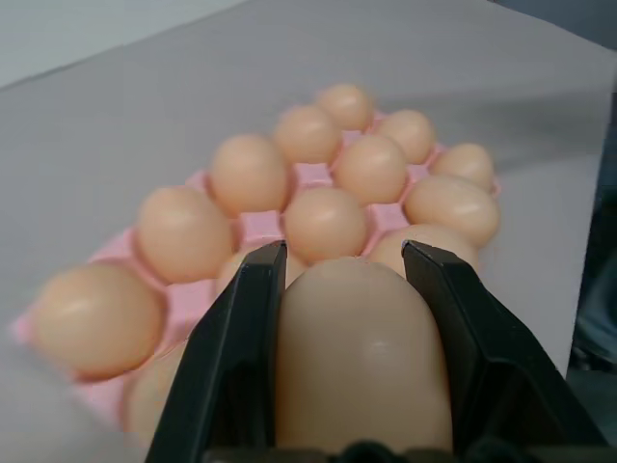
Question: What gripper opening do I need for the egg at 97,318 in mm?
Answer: 43

